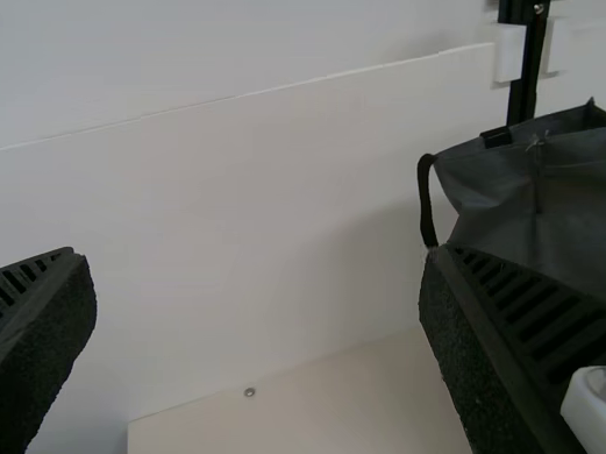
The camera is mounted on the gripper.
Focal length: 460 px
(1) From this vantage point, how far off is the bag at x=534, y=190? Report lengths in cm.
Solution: 37
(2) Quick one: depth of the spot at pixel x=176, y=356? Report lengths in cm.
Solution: 58
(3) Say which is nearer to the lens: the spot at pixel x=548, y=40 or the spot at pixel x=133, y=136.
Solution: spot at pixel x=133, y=136
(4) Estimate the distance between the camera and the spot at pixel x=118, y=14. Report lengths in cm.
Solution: 41
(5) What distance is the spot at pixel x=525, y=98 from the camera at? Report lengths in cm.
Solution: 54
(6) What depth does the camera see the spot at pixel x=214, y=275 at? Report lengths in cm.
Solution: 55
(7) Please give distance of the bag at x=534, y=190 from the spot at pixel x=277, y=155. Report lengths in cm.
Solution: 26
